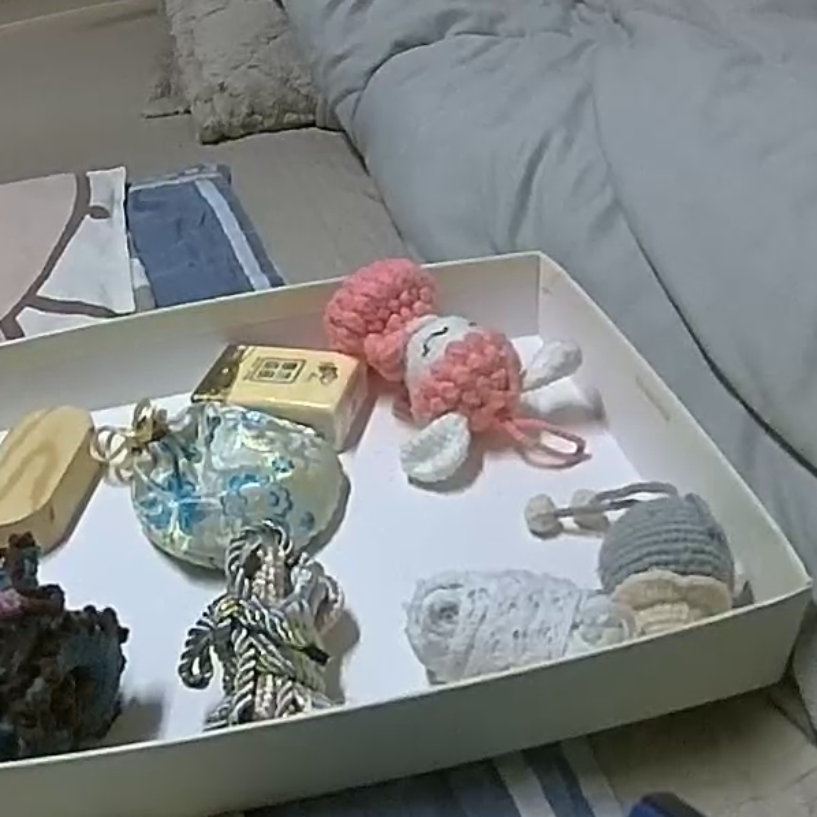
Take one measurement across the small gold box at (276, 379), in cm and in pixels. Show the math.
Real size ≈ 7.8 cm
Edges: (218, 360), (364, 410)
Size in the image = √((364 - 218)² + (410 - 360)²) = 154 px
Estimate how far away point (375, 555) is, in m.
0.420
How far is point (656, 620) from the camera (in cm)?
33.7
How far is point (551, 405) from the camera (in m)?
0.487
